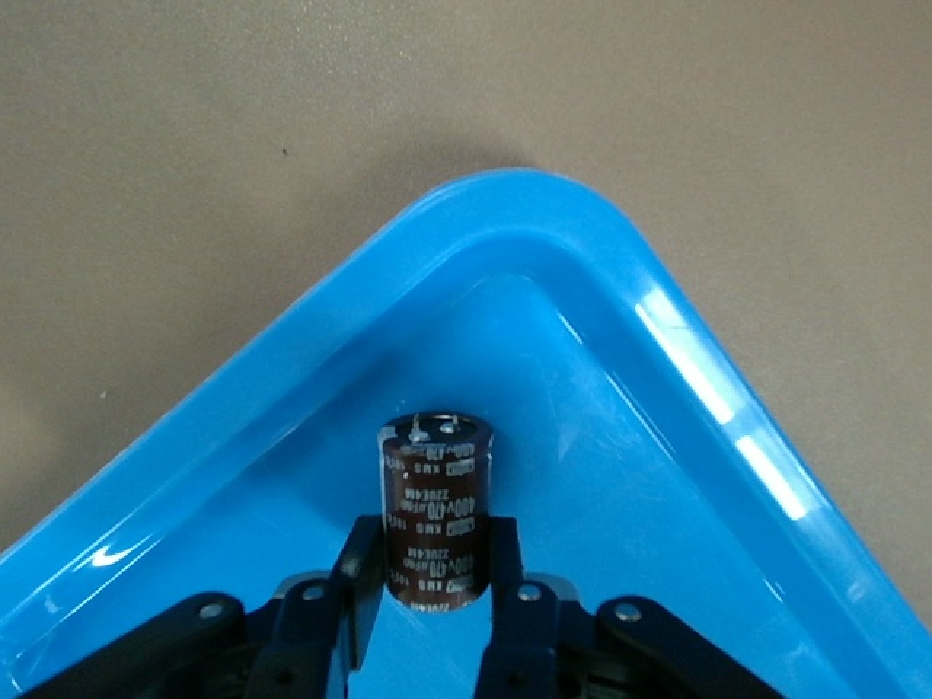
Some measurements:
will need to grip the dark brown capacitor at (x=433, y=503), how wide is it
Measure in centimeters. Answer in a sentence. Measured across, the dark brown capacitor at (x=433, y=503) comes to 2.8cm.
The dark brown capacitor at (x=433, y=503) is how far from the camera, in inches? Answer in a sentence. In this image, the depth of the dark brown capacitor at (x=433, y=503) is roughly 5.6in.
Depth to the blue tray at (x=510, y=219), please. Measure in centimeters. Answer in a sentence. The z-distance from the camera to the blue tray at (x=510, y=219) is 12.3cm.
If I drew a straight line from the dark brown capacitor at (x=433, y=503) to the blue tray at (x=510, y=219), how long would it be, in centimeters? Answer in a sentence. The dark brown capacitor at (x=433, y=503) and the blue tray at (x=510, y=219) are 7.2cm apart.
